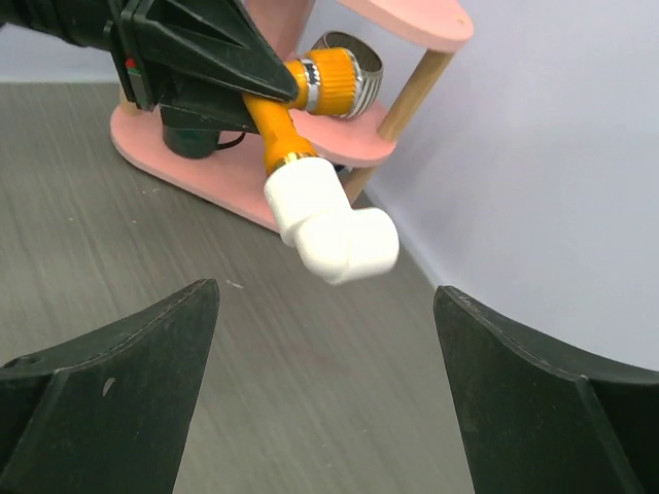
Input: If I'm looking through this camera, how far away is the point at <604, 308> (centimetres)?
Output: Close to 54.1 centimetres.
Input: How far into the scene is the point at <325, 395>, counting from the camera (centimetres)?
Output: Close to 50.8 centimetres.
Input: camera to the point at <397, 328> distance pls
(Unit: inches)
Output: About 24.3 inches from the camera.
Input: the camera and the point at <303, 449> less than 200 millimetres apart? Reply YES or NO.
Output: NO
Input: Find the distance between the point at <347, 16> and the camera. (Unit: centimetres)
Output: I'd say 75.1 centimetres.
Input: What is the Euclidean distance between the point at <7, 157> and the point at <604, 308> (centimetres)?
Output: My estimate is 81.7 centimetres.
